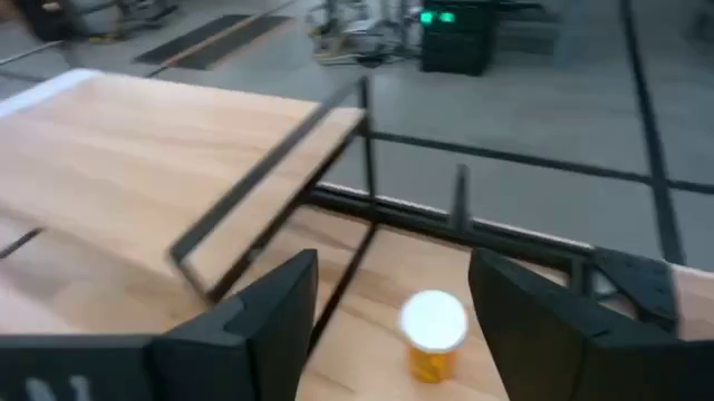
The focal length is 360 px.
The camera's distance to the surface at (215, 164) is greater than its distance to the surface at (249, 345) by 20.9cm.
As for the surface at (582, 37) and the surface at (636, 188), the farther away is the surface at (582, 37).
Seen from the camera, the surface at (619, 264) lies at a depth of 31.9cm.
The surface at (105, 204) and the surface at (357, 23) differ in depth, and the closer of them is the surface at (105, 204).
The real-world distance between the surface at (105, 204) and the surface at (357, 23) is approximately 336.8cm.
